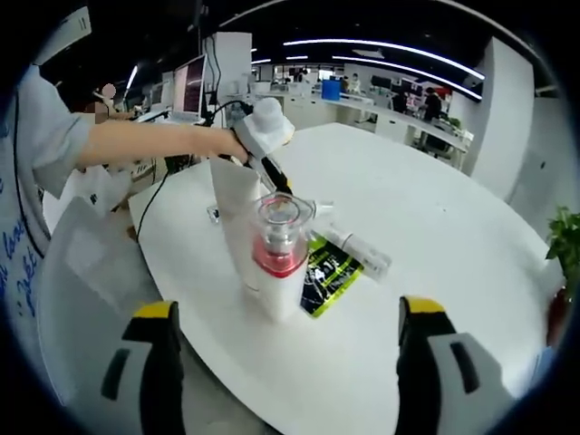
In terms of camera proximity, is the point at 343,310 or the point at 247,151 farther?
the point at 247,151

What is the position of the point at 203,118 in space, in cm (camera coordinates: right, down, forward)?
(-28.6, -33.2, 53.6)

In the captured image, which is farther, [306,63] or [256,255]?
[306,63]

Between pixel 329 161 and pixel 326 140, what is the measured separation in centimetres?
23.0

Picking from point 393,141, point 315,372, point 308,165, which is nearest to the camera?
point 315,372

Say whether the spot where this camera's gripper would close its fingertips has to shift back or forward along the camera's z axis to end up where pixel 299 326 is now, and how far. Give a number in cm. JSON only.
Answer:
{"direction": "forward", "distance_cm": 8.2}

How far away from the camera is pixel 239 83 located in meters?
3.166

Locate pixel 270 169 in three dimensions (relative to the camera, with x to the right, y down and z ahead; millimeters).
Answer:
(-31, -83, 326)

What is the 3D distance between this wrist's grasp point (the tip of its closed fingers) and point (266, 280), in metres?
0.036

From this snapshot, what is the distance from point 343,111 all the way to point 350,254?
2.976 metres

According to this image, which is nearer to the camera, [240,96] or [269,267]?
[269,267]

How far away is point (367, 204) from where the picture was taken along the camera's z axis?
40.7 cm

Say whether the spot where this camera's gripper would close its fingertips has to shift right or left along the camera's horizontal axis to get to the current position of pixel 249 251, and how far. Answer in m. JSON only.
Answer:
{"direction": "left", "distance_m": 0.046}

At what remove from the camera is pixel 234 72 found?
3.127 m

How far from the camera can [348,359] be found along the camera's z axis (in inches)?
6.76

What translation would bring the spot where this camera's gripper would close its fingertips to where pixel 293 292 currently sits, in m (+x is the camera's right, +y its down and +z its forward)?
(-0.007, 0.014, 0.038)

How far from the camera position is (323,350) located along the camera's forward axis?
184mm

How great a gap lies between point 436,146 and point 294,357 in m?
3.102

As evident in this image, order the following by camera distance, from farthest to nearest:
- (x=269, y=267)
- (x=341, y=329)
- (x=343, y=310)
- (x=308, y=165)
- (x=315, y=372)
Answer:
(x=308, y=165), (x=343, y=310), (x=341, y=329), (x=315, y=372), (x=269, y=267)

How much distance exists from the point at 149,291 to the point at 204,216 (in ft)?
0.628

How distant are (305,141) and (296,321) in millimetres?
671

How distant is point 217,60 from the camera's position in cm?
275.4

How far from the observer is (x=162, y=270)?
258 mm

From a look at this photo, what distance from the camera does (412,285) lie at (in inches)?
9.63

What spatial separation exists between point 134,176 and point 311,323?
1.637 meters

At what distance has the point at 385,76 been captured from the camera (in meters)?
3.406

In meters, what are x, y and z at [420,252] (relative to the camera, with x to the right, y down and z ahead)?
(0.252, 0.069, 0.297)
